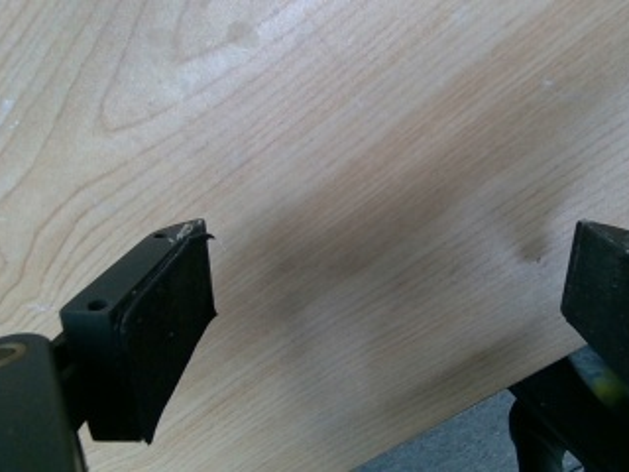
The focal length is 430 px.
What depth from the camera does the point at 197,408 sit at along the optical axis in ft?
0.492

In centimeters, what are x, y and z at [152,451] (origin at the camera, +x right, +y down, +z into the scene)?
(-6.0, 8.0, 16.1)

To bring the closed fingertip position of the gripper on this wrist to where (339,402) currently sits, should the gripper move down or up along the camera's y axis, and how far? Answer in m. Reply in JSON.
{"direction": "down", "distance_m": 0.047}

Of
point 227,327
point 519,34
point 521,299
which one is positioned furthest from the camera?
point 227,327

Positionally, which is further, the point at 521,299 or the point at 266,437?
the point at 266,437

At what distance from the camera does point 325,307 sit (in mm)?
128

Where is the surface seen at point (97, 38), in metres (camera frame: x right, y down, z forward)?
(-0.055, -0.050, 0.111)

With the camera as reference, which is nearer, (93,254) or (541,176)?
(541,176)

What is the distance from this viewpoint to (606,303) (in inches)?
3.11

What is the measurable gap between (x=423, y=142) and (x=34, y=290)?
130 millimetres

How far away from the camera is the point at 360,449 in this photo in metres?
0.143

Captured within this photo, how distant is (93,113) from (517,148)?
0.112m

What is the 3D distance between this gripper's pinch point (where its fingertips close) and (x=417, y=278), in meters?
0.014

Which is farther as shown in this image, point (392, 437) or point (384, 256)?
point (392, 437)

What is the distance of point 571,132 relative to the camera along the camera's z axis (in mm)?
100

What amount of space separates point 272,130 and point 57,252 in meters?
0.079

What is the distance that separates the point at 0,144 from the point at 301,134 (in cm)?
8.7

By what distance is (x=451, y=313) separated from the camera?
0.398 feet

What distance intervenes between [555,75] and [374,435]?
0.391ft

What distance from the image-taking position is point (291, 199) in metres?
0.118

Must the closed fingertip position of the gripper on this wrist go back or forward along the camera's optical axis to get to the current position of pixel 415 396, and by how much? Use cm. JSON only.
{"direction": "forward", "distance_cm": 2.1}

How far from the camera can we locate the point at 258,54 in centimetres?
10.7

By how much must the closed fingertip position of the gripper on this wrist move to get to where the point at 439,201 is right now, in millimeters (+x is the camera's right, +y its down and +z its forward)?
(16, -17, -1)

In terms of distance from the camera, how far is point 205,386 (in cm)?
14.6

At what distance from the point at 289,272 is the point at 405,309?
3.6cm

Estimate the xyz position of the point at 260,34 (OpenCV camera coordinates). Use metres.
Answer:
(-0.013, -0.049, 0.105)

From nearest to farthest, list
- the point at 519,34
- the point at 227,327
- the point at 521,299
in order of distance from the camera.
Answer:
the point at 519,34
the point at 521,299
the point at 227,327
